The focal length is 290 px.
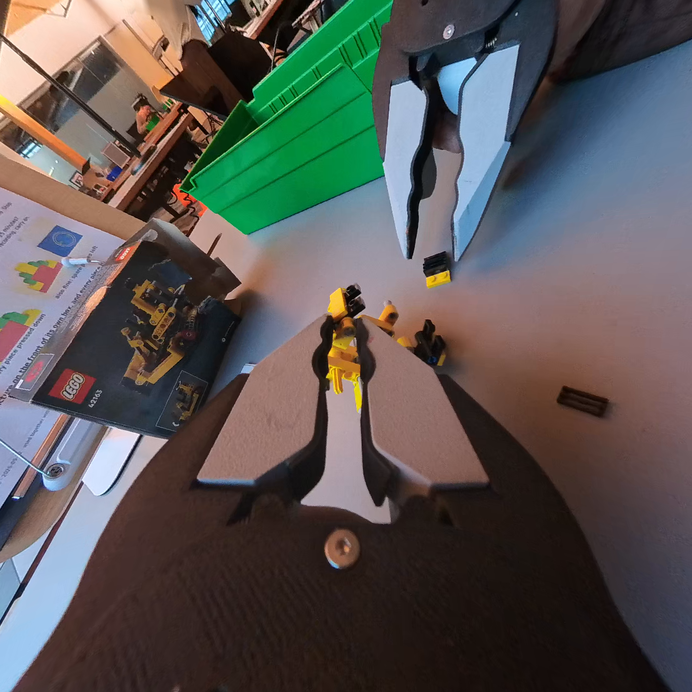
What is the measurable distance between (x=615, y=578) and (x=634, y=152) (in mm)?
218

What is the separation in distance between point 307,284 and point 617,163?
9.35 inches

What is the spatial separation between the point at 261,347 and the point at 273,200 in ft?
0.685

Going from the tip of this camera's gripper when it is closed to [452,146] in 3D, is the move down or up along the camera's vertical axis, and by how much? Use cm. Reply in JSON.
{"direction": "up", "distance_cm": 12.6}

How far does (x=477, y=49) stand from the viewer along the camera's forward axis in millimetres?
151

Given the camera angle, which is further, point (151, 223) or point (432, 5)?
point (151, 223)

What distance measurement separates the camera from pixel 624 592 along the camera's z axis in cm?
9.8

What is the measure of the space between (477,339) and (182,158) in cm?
233.3

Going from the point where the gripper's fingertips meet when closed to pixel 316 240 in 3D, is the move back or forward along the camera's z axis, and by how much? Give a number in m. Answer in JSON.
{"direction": "forward", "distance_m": 0.174}

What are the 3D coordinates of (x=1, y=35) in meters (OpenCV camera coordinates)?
(-1.689, -1.521, 1.423)

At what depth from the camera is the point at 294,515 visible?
17.5 centimetres

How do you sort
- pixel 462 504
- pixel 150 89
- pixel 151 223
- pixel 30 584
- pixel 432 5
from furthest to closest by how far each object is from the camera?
pixel 150 89 > pixel 30 584 > pixel 151 223 > pixel 432 5 > pixel 462 504

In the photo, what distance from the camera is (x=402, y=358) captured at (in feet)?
0.334

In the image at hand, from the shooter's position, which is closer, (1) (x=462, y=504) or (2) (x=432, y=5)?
(1) (x=462, y=504)

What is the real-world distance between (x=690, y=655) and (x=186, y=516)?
148mm

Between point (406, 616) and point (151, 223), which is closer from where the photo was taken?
point (406, 616)

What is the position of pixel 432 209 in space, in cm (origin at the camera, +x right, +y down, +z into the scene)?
(7.2, -11.4, 24.3)

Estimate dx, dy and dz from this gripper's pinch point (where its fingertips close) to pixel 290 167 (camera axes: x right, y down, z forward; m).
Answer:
(-0.061, -0.183, 0.169)

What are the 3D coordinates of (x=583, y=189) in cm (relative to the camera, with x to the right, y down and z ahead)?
(14.4, -9.4, 17.6)

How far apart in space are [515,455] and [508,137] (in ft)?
0.532

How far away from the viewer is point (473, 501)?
0.199 ft

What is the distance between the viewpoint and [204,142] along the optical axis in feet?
15.405

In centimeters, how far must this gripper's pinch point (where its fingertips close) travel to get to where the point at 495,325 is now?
8.7

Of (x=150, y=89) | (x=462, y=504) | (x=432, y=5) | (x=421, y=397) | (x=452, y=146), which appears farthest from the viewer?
(x=150, y=89)

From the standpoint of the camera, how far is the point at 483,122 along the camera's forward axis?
0.507ft

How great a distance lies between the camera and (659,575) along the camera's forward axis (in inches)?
3.76

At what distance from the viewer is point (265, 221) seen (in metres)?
0.413
